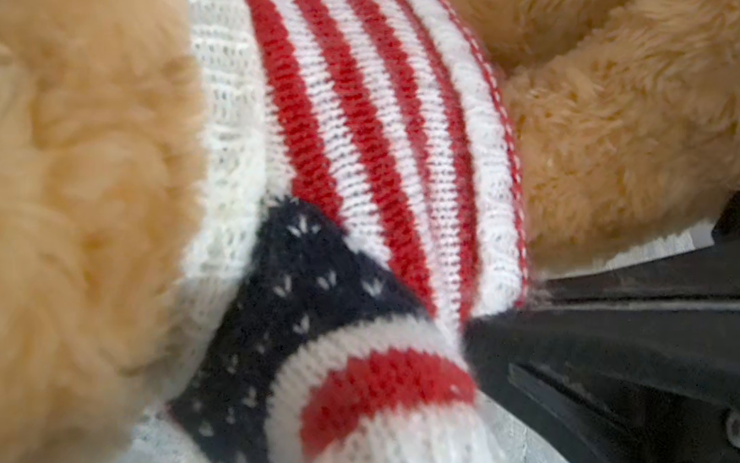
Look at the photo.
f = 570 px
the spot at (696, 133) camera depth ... 0.14 meters
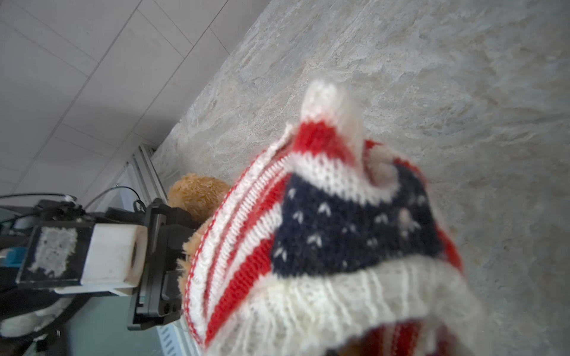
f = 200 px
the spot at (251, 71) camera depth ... 0.46 meters
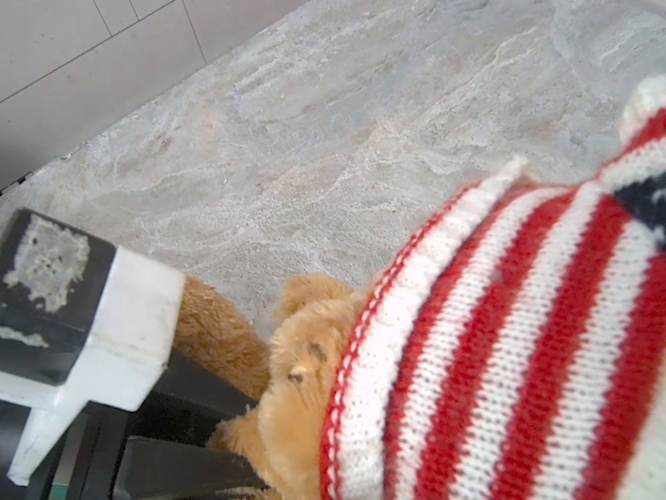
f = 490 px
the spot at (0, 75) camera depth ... 0.53 meters
